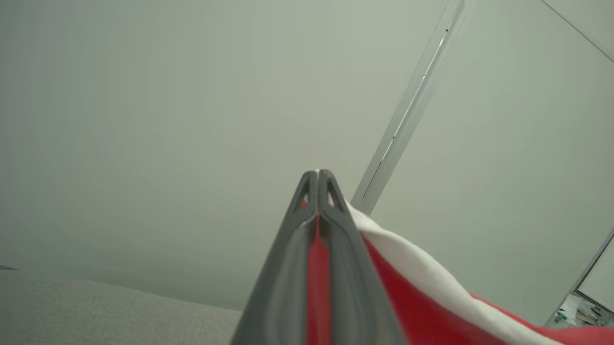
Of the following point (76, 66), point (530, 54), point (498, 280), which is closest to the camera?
point (76, 66)

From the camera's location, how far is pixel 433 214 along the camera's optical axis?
557 mm

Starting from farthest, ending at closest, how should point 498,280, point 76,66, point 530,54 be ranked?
1. point 498,280
2. point 530,54
3. point 76,66

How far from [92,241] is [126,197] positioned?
0.415 ft

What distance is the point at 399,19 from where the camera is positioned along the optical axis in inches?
16.52

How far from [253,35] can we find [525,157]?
0.673 meters

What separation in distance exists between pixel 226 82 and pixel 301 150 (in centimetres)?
17.5

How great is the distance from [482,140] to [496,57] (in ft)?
0.577

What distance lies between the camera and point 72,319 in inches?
10.27

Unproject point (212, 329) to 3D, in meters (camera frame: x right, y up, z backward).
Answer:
(-0.138, -0.242, -0.336)

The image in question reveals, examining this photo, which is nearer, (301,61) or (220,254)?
(301,61)

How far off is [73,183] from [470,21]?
81.8 cm

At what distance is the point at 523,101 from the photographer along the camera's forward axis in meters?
0.505

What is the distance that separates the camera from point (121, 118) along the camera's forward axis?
39.3 cm

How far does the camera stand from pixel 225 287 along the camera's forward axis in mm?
526

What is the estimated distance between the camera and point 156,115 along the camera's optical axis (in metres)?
0.398

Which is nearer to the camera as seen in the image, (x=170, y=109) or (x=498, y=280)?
(x=170, y=109)

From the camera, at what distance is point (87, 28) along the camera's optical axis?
0.346 m

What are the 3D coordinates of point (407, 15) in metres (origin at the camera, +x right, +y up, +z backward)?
(0.187, 0.277, -0.420)

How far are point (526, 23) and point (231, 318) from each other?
803 millimetres

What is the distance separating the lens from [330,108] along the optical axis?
43.7 cm

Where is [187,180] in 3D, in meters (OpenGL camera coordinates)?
(-0.223, -0.028, -0.436)
